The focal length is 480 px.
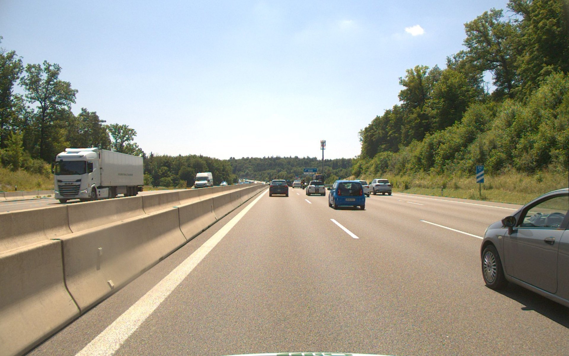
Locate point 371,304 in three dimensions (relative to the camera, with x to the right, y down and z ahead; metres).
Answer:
(1.02, 1.52, 5.90)

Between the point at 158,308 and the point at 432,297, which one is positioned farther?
the point at 432,297

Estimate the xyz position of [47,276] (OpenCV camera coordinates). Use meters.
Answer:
(-2.43, 0.97, 4.81)

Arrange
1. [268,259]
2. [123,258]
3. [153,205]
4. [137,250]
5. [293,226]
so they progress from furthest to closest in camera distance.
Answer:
[153,205] > [293,226] > [268,259] > [137,250] > [123,258]

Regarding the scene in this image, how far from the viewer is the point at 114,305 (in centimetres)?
579

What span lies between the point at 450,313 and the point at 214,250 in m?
5.92

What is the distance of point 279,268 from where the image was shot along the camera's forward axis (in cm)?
818

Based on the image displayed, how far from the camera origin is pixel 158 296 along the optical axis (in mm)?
6259

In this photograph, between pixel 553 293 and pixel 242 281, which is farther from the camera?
pixel 242 281

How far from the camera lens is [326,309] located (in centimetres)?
563

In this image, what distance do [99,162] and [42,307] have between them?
36.3m

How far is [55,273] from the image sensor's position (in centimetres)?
496

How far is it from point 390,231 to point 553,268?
8805 mm

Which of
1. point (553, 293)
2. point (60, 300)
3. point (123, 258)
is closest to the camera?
point (60, 300)

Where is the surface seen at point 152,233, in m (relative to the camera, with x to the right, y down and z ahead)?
(-2.51, 1.01, 8.77)

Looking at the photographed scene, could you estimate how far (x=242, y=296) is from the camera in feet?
20.7

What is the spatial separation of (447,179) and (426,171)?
12.1 m

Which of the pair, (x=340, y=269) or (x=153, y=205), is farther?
(x=153, y=205)

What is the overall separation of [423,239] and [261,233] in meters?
4.38

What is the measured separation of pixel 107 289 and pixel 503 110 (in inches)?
2202

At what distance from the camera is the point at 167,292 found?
6503 mm

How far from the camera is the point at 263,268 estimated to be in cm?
826

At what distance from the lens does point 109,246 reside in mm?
6533
